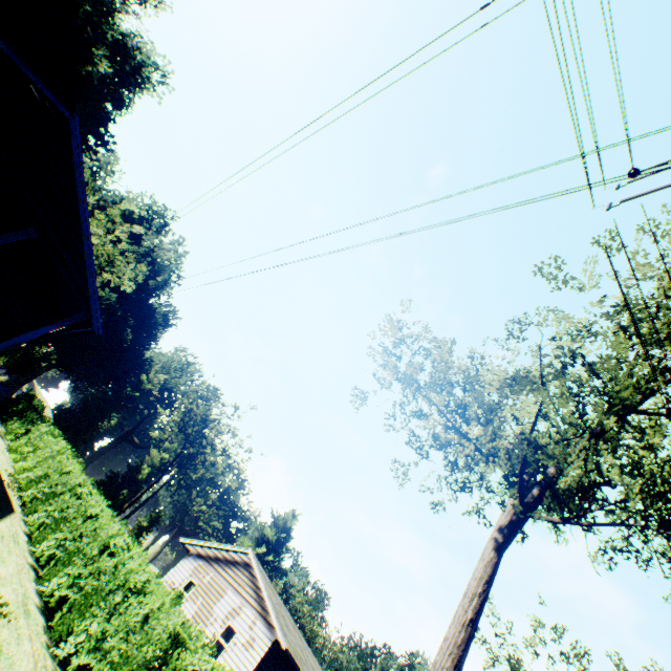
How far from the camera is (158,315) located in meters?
62.8

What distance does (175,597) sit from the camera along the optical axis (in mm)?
8625

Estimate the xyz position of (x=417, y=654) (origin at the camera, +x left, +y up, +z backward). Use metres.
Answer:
(-14.62, -56.71, -59.59)

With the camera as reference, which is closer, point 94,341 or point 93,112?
point 93,112

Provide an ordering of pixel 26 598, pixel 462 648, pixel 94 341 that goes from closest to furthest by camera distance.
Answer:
1. pixel 462 648
2. pixel 26 598
3. pixel 94 341

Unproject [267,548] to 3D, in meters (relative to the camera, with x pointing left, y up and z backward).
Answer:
(12.03, -37.96, -59.69)

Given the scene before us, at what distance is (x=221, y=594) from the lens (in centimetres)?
2020

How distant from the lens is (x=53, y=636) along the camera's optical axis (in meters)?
7.67

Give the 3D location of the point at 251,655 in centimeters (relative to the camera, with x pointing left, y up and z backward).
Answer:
(420, -1593, -1669)

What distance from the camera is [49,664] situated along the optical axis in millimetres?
7184

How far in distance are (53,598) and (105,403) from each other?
76302mm

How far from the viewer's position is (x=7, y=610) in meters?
7.09

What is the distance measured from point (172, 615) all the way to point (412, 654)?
75583 millimetres

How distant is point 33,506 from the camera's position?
44.0 feet

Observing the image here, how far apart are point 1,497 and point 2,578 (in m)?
6.41

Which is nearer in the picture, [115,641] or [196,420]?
[115,641]

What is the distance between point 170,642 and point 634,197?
37.3 feet

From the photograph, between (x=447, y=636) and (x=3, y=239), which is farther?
(x=3, y=239)

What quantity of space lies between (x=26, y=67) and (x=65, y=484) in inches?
580

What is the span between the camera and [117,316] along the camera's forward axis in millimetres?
48656

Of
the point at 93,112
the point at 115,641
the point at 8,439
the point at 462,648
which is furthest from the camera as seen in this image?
the point at 93,112

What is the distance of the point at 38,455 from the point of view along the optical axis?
1816 centimetres

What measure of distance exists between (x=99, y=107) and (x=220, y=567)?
5539cm
